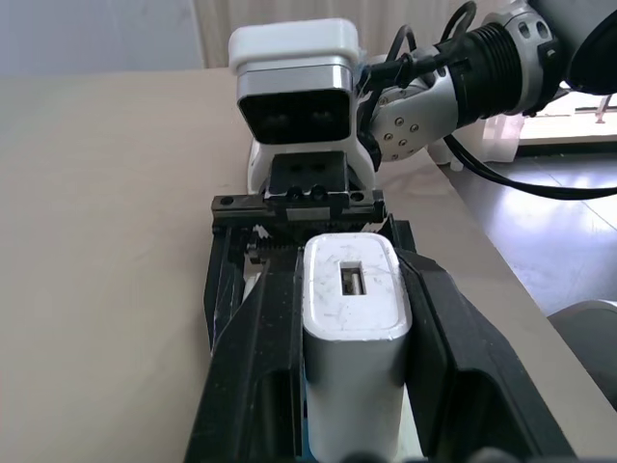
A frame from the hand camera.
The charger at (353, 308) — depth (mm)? It's about 78mm away.
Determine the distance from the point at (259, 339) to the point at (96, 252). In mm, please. I get 213mm.
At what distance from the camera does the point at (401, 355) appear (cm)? It's roughly 7.5cm from the lens.
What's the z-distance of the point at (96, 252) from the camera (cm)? Roughly 23.8cm.
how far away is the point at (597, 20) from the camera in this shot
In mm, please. The depth is 200mm.
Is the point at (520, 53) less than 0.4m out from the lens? yes
